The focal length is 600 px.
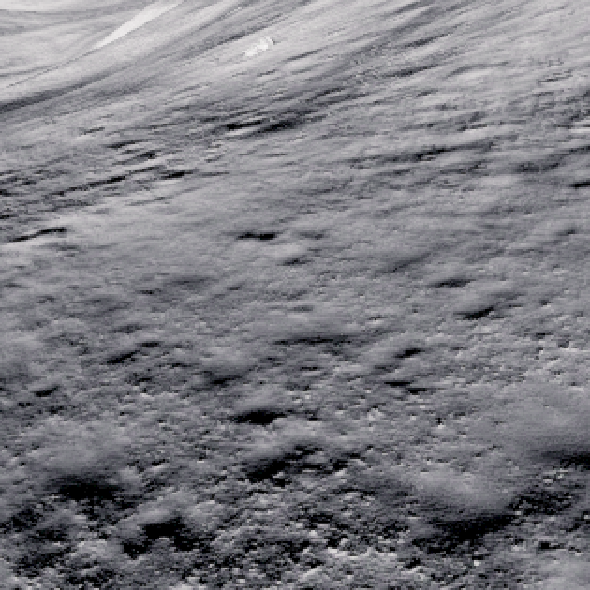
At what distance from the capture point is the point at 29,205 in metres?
20.9

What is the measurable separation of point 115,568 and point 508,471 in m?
4.26

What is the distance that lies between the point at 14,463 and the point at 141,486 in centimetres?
224

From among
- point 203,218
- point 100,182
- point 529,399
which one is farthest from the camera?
point 100,182

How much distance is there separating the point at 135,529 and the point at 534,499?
13.7 feet

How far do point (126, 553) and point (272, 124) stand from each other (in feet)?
60.0

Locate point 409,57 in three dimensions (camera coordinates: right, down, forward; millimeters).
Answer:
(4356, -9543, 24596)

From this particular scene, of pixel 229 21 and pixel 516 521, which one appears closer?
pixel 516 521

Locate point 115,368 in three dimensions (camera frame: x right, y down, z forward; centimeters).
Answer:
(-313, 125, 999)

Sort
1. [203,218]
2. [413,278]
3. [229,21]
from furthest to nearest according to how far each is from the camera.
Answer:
[229,21]
[203,218]
[413,278]

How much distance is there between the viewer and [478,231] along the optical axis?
38.6 ft

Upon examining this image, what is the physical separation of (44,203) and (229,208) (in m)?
8.91

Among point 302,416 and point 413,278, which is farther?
point 413,278

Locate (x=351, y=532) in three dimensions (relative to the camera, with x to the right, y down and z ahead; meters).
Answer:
(0.50, 2.38, 6.34)

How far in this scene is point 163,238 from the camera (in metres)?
15.1

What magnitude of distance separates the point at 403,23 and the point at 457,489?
27.4 m

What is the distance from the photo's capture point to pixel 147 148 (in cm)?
2418

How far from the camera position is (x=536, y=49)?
816 inches

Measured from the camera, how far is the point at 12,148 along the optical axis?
107 feet

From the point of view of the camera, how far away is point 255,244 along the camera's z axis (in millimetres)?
13533

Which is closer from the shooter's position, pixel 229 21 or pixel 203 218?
pixel 203 218

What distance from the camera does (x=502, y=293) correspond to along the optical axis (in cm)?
976

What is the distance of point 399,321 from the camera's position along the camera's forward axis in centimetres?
968
